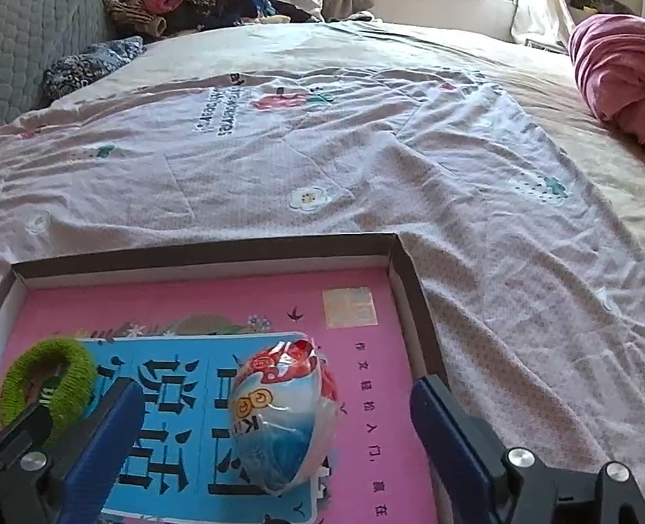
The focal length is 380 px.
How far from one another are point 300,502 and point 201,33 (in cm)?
143.6

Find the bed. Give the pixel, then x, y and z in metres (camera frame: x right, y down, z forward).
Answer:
(345, 153), at (0.024, -0.107, 0.368)

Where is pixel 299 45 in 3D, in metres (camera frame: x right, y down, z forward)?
(-0.047, -0.564, 0.871)

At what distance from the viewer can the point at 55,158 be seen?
0.410 metres

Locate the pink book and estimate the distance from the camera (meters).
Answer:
(364, 468), 0.169 meters

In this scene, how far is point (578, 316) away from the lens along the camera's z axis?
0.759ft

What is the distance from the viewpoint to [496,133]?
0.427 metres

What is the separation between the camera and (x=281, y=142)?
39.1 cm

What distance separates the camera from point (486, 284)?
0.834ft

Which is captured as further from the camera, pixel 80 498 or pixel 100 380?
pixel 100 380

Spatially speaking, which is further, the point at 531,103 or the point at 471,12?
the point at 471,12

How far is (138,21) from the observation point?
1.131 metres

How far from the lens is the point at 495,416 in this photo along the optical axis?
0.612 feet

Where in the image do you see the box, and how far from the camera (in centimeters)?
(197, 256), 25.1 centimeters

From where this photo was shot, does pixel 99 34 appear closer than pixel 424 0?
Yes

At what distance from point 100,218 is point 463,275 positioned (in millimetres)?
313

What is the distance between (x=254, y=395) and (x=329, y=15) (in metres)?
2.400

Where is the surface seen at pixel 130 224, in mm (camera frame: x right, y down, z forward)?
(-168, -34, 303)

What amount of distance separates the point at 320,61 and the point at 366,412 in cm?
71.4

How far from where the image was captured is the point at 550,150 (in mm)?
405
